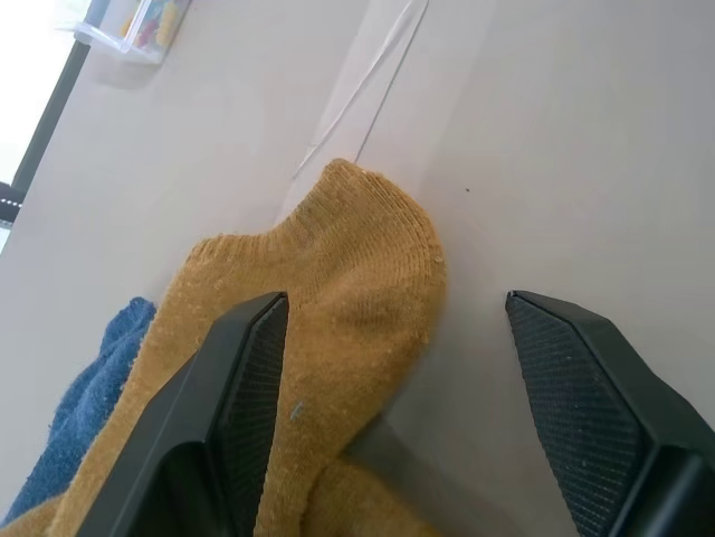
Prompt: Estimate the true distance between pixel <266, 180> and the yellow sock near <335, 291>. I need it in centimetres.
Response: 8.7 cm

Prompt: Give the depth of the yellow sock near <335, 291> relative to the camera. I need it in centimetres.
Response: 12.1 cm

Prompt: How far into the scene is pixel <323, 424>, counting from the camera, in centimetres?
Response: 10.4 cm

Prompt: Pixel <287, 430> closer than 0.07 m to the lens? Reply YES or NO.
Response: NO

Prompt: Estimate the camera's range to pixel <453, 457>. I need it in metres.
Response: 0.099 m

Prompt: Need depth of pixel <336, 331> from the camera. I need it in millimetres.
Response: 115 mm

